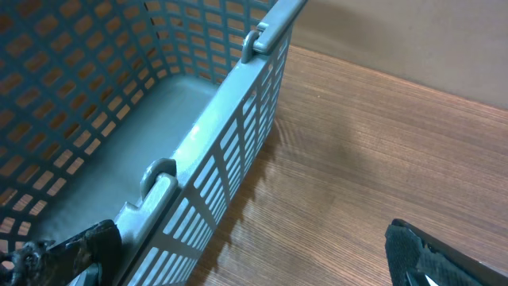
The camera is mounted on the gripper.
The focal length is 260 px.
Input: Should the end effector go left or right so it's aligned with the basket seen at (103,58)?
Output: left
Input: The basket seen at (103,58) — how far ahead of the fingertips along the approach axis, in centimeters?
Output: 30.8 centimeters
